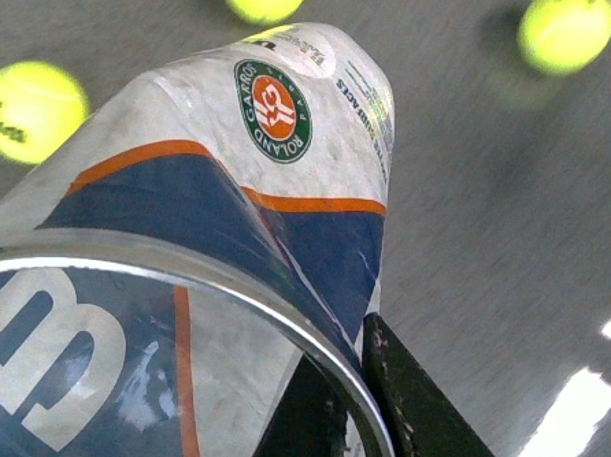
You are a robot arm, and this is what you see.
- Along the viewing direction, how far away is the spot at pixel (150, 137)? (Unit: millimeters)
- ~89 mm
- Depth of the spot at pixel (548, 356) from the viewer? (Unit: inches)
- ~16.4 in
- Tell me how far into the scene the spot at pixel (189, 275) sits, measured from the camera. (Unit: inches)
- ~2.5 in
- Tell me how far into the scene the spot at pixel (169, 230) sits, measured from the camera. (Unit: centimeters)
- ~6.9 cm
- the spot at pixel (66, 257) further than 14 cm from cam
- no
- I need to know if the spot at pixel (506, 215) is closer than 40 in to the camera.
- yes
